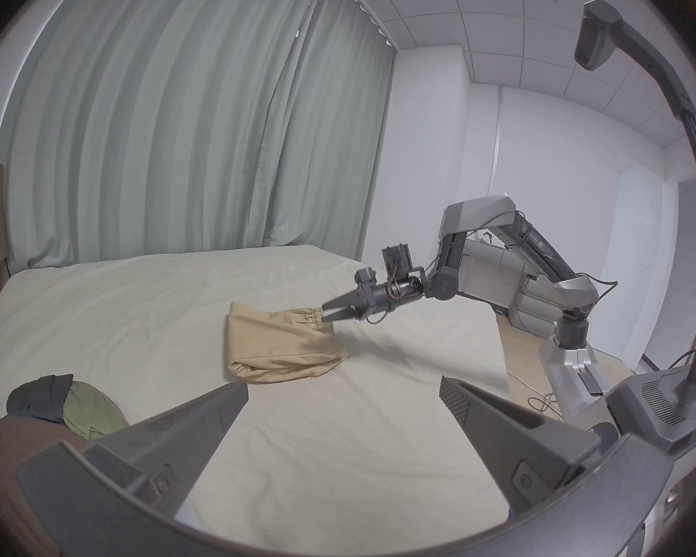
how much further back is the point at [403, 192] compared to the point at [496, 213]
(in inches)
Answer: 67.2
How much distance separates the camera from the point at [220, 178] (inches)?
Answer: 39.1
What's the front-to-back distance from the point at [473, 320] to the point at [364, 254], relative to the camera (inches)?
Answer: 61.4
